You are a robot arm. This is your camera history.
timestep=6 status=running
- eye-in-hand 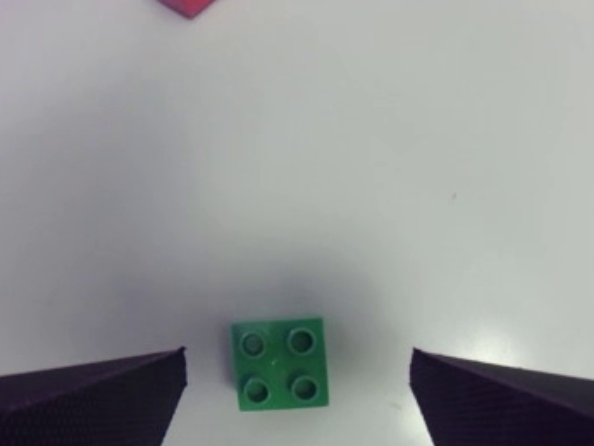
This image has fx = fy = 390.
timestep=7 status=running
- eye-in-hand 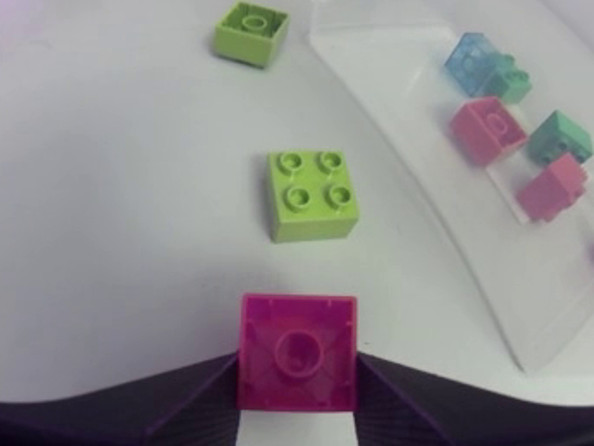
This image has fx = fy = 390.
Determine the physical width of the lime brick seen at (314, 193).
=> It's about 31 mm across.
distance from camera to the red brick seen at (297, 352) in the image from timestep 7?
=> 104 mm from the camera.
